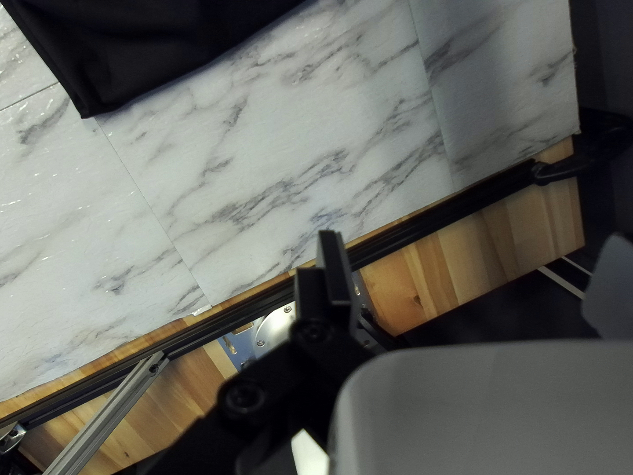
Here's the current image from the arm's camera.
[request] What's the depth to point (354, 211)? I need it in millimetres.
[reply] 519 millimetres.
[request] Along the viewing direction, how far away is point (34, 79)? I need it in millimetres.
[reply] The camera is 379 millimetres from point (34, 79).
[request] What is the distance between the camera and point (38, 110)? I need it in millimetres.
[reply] That's 389 millimetres.
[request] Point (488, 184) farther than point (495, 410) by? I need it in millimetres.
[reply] 478 millimetres behind.
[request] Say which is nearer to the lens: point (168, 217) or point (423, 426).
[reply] That's point (423, 426).
